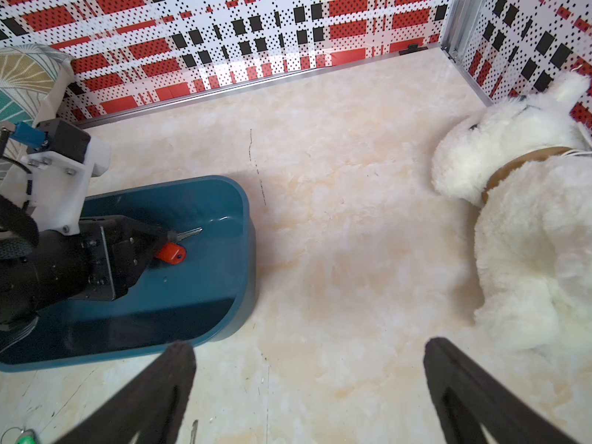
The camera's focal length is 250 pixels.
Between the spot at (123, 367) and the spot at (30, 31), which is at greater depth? Of the two, the spot at (123, 367) and the spot at (30, 31), the farther is the spot at (30, 31).
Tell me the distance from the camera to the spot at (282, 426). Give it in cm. Looking through the camera, the spot at (282, 426) is about 22.4 centimeters away.
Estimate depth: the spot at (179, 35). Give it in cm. From the viewpoint of this photo, the spot at (179, 35) is 45.0 centimeters away.
